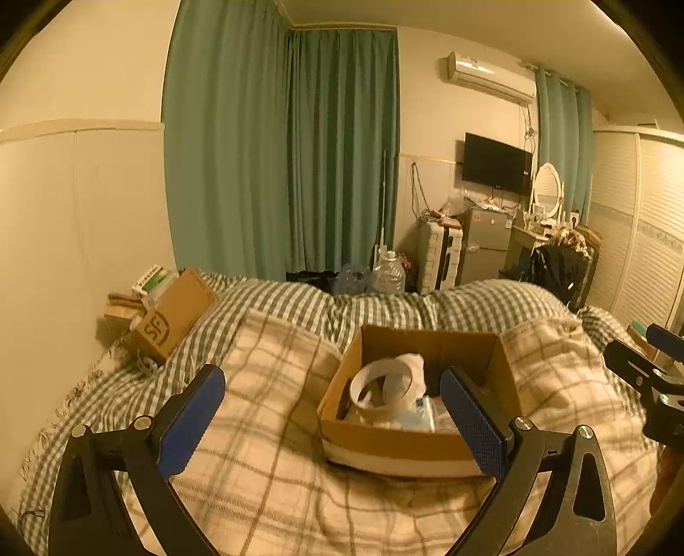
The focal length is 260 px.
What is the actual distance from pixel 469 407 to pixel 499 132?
2.636 metres

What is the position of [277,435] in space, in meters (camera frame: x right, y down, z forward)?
(-0.063, 0.163, 0.265)

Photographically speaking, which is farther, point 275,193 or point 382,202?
point 382,202

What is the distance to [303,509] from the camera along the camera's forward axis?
186 millimetres

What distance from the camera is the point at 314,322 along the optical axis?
0.473m

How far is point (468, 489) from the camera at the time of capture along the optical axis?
23.6cm

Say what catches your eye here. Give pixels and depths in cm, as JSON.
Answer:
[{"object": "bed", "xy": [264, 483], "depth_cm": 20.2}, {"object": "cardboard box", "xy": [402, 448], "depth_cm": 21.9}]

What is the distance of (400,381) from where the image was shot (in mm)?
323

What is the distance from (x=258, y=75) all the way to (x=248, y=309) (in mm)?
1596

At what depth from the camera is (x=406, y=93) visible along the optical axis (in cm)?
172.6

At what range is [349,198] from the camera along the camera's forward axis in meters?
2.200

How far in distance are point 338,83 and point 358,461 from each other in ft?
8.201

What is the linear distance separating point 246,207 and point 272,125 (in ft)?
2.366

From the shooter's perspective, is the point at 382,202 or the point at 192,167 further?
the point at 382,202

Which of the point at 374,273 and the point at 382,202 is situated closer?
the point at 374,273

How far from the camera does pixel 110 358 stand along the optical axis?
415 millimetres

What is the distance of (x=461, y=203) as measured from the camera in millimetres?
1892

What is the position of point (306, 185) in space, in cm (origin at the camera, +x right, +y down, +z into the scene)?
(-22.1, -94.2, 217.2)
